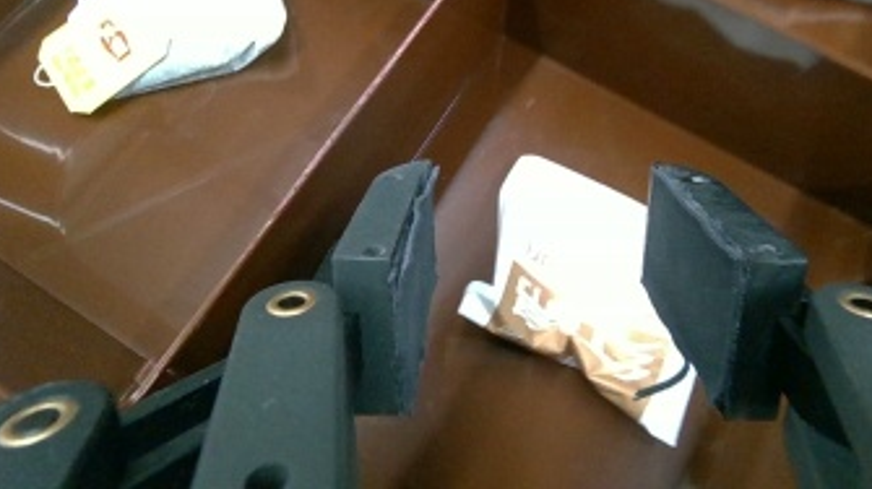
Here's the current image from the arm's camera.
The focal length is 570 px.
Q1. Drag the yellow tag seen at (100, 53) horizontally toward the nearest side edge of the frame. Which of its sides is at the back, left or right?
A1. right

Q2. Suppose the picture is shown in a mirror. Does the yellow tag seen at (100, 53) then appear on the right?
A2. yes

